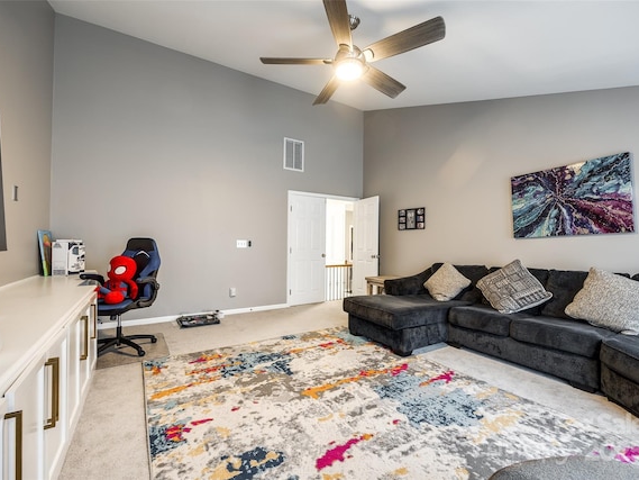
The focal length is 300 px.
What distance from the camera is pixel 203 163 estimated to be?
4283 mm

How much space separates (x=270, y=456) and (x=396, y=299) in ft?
7.79

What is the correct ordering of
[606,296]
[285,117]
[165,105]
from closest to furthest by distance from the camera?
[606,296]
[165,105]
[285,117]

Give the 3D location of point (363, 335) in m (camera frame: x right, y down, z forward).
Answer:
(0.51, 1.12, 3.50)

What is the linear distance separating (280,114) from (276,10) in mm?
1928

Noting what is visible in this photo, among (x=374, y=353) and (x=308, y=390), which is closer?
(x=308, y=390)

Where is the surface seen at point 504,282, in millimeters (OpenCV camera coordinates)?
(2006, 464, 3279)

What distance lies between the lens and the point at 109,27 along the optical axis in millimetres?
3637

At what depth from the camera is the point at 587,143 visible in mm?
3286

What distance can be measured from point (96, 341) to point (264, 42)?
3.75m

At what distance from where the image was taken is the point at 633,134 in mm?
3011

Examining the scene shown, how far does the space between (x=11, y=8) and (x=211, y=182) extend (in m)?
2.47

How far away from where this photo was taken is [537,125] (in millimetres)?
3642

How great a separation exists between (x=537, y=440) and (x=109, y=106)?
522 cm

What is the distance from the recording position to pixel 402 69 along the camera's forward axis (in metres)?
3.75

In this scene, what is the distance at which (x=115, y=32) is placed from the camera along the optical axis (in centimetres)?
370

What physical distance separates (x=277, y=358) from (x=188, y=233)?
91.4 inches

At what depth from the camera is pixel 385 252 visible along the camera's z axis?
216 inches

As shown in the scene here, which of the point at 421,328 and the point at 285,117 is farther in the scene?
the point at 285,117

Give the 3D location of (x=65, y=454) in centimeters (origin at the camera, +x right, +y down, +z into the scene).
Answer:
(-131, 110, 149)

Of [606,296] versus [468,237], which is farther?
[468,237]

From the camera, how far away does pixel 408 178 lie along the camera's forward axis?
16.7 feet

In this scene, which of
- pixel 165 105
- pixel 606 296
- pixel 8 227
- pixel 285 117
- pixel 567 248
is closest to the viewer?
pixel 8 227
